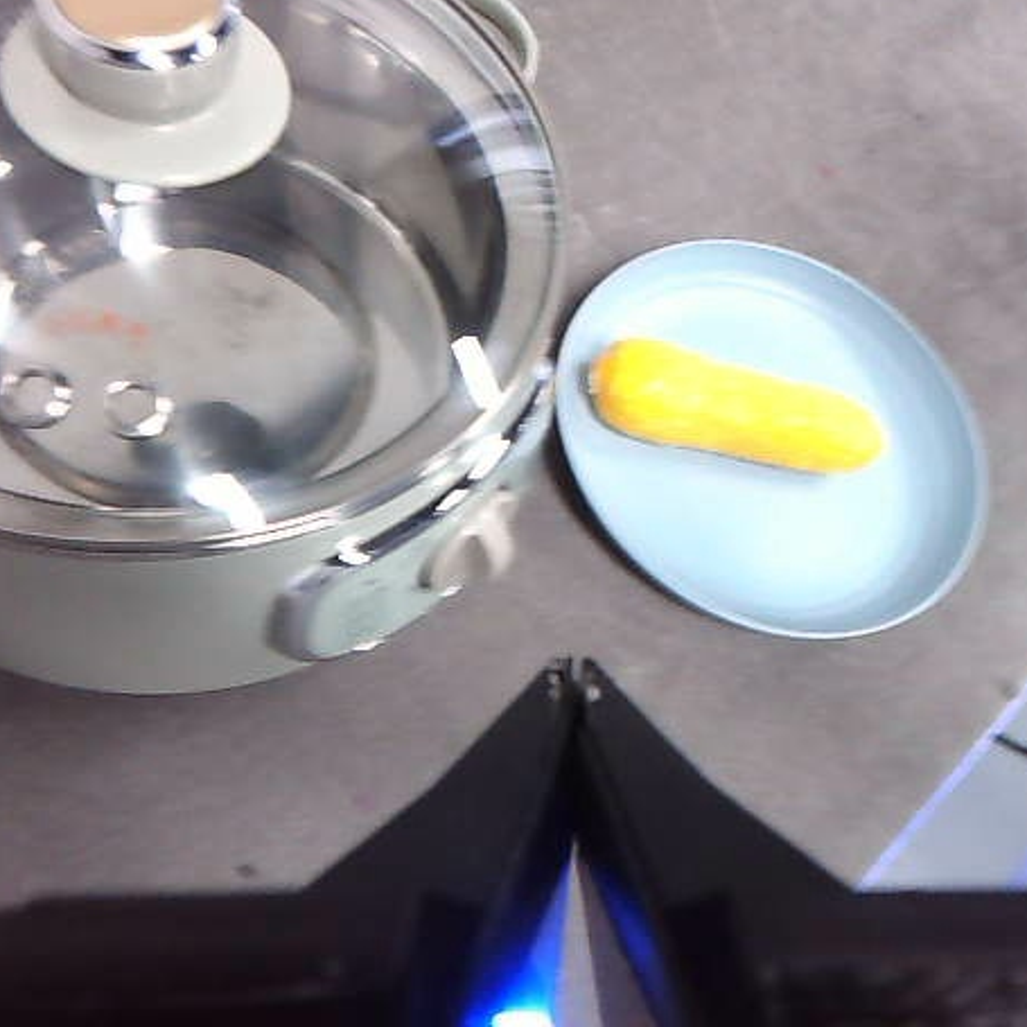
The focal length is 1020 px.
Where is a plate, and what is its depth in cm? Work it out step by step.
Location: (777, 551)
Opposite edges: (579, 313), (964, 570)
Size in the image = √((964 − 579)² + (570 − 313)²) = 463 px
Real size ≈ 20.2 cm
Distance from the camera = focal length × real size ÷ size in the image = 1020 × 20.2 ÷ 463 = 44.5 cm
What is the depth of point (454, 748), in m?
0.383
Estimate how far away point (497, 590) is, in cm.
41.5
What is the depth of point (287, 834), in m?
0.357
